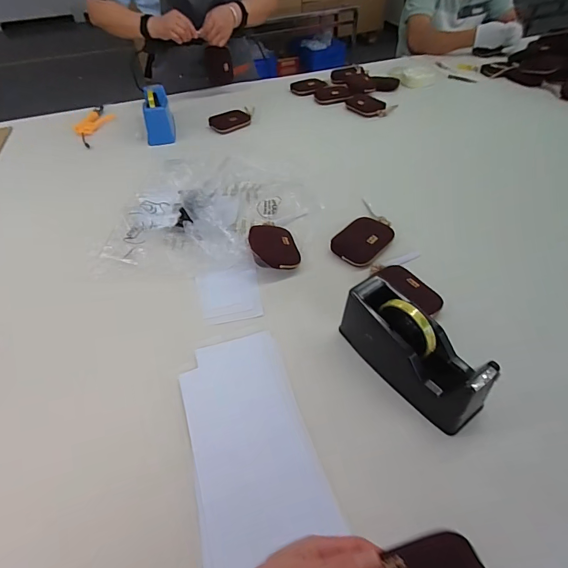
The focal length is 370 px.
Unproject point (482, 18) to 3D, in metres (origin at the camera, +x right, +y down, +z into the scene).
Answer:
(0.712, -0.951, 1.322)

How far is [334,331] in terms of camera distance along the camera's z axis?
0.562 meters

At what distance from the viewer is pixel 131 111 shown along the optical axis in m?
1.087

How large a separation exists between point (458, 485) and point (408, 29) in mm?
1500

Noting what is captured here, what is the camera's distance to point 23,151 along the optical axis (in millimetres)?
954

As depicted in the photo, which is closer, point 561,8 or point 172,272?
point 172,272

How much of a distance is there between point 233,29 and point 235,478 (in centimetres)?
114.4

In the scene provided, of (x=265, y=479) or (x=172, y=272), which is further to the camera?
(x=172, y=272)

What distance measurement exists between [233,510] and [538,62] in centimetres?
133.9

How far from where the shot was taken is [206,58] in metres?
1.103

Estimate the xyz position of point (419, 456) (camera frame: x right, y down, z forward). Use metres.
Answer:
(0.178, 0.227, 0.486)

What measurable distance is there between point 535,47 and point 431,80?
0.306 metres

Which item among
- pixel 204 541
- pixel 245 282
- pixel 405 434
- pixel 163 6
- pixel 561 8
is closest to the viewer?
pixel 204 541

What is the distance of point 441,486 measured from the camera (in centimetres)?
46.6

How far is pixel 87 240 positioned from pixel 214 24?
74.6 centimetres

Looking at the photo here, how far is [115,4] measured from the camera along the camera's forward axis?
3.394ft

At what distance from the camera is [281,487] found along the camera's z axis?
0.402 meters

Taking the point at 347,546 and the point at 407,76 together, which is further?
the point at 407,76

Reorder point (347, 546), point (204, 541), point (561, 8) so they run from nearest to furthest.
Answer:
point (347, 546), point (204, 541), point (561, 8)

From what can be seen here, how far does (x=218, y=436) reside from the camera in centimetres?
45.0

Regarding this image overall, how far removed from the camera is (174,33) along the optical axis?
1017 millimetres

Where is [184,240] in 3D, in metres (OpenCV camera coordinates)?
(-0.187, -0.082, 0.696)

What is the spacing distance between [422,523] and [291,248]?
1.450 feet
